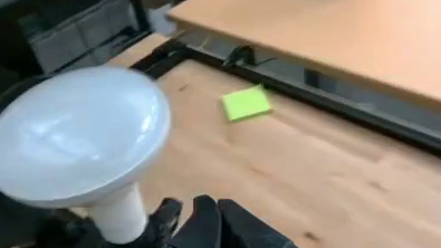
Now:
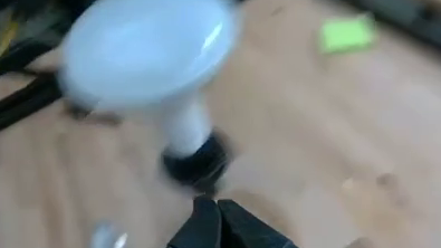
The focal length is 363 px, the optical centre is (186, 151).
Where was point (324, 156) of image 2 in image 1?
hidden
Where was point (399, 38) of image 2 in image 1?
[291, 102]
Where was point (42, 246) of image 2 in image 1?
out of view
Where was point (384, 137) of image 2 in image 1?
[299, 195]
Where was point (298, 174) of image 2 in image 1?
hidden
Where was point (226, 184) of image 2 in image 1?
out of view
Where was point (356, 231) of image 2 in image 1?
out of view
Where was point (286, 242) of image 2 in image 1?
on the gripper
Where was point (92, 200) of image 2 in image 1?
out of view
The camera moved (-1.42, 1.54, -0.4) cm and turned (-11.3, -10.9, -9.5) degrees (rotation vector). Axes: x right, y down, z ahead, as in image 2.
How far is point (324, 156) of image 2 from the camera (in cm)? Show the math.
Match in image 1: hidden, so can't triangulate
Depth ≈ 47.6 cm
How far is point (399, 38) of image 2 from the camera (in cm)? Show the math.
Match in image 1: (291, 102)
Lens distortion: small
Corrected for the turn = (291, 102) rotated by (11.3, 10.9, 9.5) degrees = (392, 46)
Parallax in y = 46 - 38 = 8 px, too small to triangulate
Depth ≈ 56.8 cm
